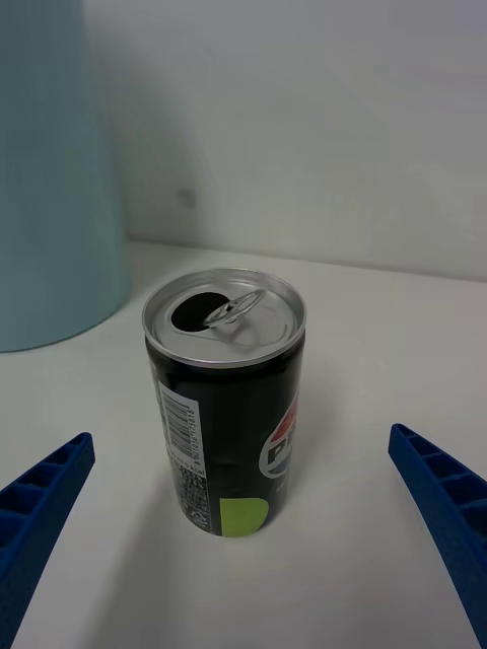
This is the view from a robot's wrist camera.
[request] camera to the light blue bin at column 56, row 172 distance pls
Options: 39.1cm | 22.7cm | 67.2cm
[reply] 22.7cm
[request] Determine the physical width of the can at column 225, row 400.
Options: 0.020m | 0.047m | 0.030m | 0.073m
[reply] 0.047m
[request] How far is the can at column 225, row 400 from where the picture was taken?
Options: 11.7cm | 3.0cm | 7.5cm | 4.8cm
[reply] 11.7cm
